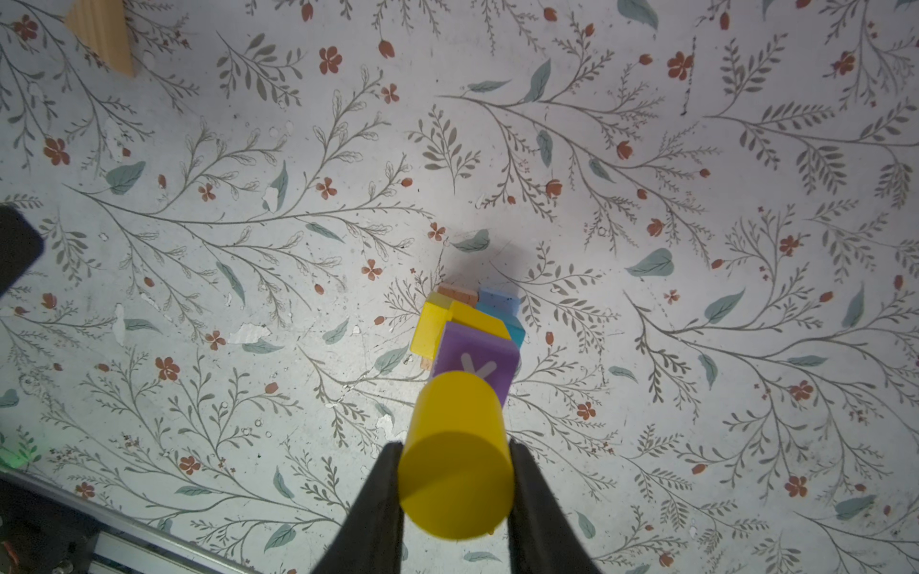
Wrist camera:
Prompt: Which is nearer to bumping into the bottom border of the picture: the purple block located at (474, 351) or the triangle located at (94, 20)?
Response: the purple block

Prompt: Which is horizontally closer to the image's right edge, the triangle located at (94, 20) or the purple block located at (474, 351)?
Response: the purple block

Prompt: Suppose a coordinate system puts the triangle located at (94, 20) at a higher x than the yellow cylinder located at (454, 465). Toward which image side, left or right, does x increase?
Response: left

Prompt: If both were the same real size, which would look smaller in the photo: the purple block located at (474, 351) or the triangle located at (94, 20)?
Response: the triangle

Prompt: If the triangle located at (94, 20) and the yellow cylinder located at (454, 465) were slid sideways until both sat on one line of sight from the camera, which would be hidden behind the other, the triangle located at (94, 20) or the yellow cylinder located at (454, 465)?
Response: the triangle

Prompt: Which would a lidar pulse from the camera bounce back from sooner: the yellow cylinder located at (454, 465) or the purple block located at (474, 351)?
Response: the yellow cylinder

